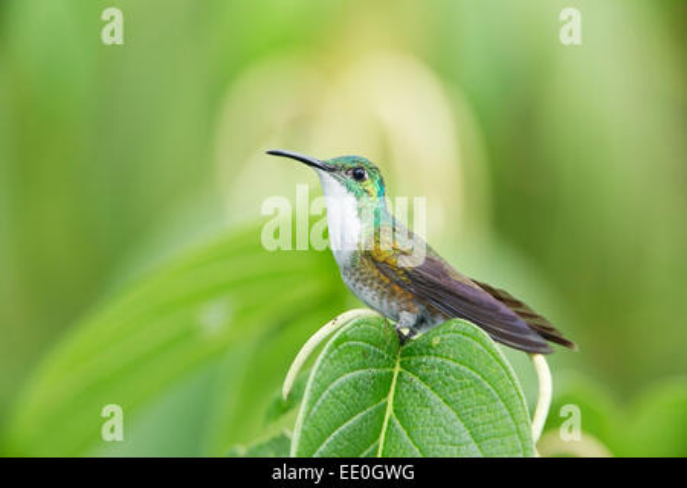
the hummingbird overall length	9.0 cm.
the hummingbird camera distance	32.6 cm.
